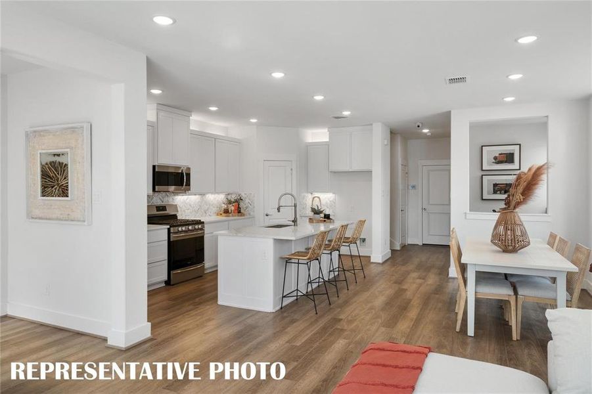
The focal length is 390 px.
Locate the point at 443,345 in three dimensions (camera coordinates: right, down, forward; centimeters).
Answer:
(133, 135, 354)

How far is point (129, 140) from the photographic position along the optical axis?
3.51 meters

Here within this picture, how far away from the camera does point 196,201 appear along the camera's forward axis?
23.4ft

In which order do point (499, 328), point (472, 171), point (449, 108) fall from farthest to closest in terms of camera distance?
1. point (472, 171)
2. point (449, 108)
3. point (499, 328)

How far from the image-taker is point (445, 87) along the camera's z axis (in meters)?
4.83

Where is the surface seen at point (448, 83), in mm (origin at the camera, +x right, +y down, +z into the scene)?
(1814, -1349, 4645)

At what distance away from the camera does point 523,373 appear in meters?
1.92

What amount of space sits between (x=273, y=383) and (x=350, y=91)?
3.64m

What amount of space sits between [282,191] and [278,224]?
7.44 feet

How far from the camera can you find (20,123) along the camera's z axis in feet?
14.1

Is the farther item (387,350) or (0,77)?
(0,77)

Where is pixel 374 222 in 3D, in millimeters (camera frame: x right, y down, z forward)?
(1515, 503, 7562)

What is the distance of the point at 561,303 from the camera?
3443 mm

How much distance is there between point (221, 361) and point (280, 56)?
2795 millimetres

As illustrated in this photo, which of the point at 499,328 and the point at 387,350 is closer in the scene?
the point at 387,350

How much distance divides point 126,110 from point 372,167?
512cm

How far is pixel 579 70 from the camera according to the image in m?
4.16

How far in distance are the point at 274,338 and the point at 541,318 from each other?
2.94 meters

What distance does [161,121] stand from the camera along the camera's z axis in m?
5.89

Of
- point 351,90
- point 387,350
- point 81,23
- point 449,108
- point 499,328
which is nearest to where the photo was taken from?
point 387,350

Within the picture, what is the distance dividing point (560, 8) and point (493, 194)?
18.1ft

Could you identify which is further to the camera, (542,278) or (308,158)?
(308,158)

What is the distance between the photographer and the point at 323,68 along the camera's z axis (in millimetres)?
4121
